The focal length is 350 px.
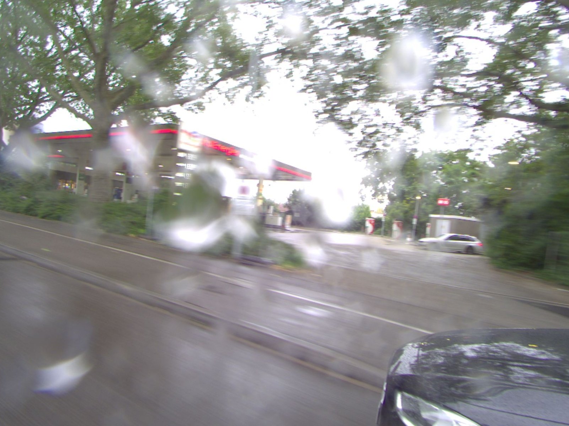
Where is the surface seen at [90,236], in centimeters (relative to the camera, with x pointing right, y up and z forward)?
(-633, -76, 1147)

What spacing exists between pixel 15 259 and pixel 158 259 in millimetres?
2933

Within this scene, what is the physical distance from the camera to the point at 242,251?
1002cm

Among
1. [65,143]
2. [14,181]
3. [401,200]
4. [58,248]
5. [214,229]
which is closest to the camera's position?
[58,248]

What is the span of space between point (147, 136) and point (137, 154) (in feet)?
29.0

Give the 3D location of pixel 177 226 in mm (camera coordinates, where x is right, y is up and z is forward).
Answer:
(-3921, -480, 12854)

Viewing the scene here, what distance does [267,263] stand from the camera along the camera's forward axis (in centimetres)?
917

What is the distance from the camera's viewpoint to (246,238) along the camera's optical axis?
38.2 ft

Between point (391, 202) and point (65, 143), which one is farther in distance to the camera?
point (391, 202)

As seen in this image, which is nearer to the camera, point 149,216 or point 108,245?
point 108,245

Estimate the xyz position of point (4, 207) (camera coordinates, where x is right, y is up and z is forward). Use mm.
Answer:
(-14051, 260, 17665)

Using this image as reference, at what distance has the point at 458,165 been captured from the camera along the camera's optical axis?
37382 millimetres

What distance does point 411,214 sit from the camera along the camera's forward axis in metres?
42.2

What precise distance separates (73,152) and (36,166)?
11.3 meters

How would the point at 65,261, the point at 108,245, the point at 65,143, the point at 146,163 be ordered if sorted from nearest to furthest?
the point at 65,261 < the point at 108,245 < the point at 65,143 < the point at 146,163

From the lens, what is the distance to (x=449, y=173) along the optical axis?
3721 cm

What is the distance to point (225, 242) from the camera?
1057 centimetres

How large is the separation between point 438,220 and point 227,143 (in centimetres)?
2090

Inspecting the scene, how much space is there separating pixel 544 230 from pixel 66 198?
2115 centimetres

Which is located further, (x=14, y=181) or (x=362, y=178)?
(x=362, y=178)

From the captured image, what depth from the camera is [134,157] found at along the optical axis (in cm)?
3120

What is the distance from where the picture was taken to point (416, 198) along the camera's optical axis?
41.3 metres

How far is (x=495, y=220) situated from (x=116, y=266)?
21.1 meters
